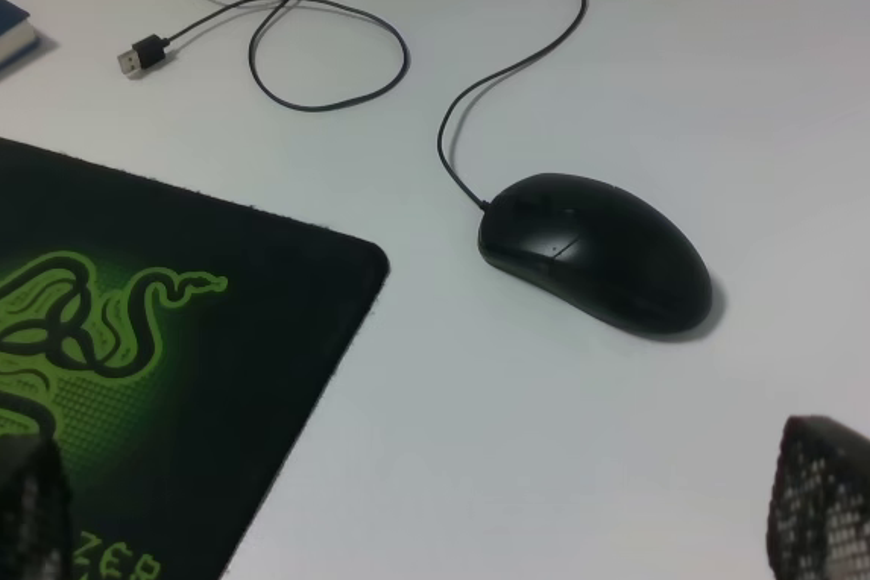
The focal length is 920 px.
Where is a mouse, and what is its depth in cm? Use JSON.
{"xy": [595, 249], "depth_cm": 41.4}
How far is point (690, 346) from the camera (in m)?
0.42
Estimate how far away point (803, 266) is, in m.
0.44
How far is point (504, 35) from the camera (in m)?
0.56
